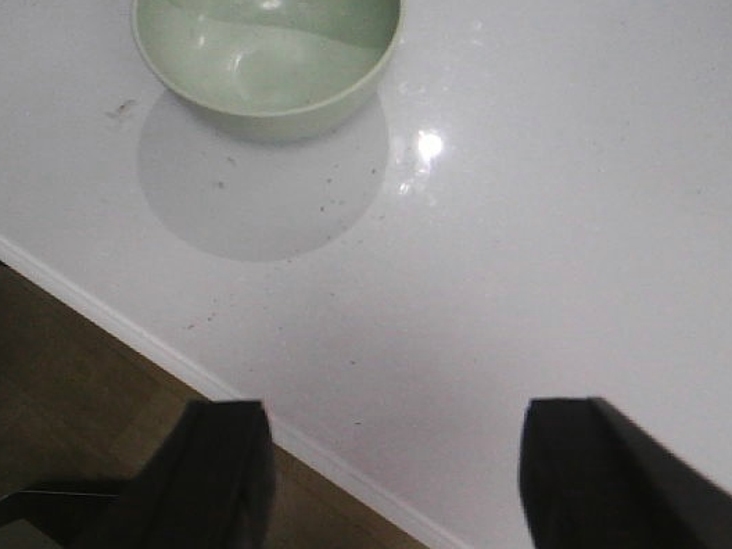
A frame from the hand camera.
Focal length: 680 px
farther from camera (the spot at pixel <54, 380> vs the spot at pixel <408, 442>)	the spot at pixel <54, 380>
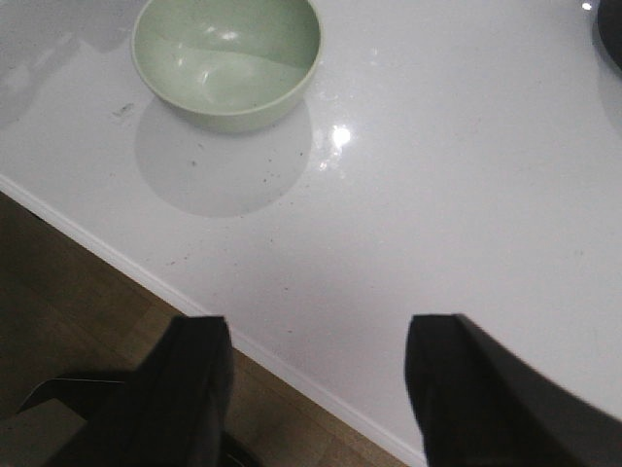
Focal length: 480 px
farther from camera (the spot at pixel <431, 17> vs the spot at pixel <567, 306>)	the spot at pixel <431, 17>
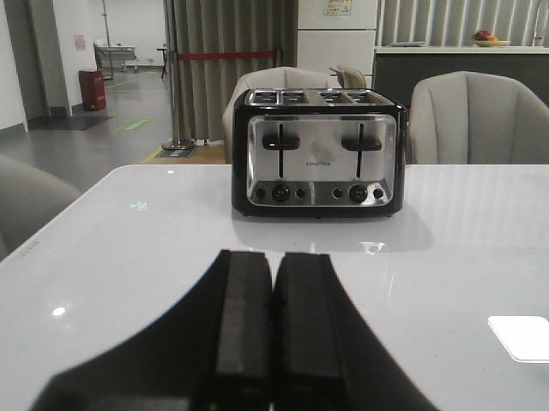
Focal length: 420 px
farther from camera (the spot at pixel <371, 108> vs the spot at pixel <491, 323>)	the spot at pixel <371, 108>
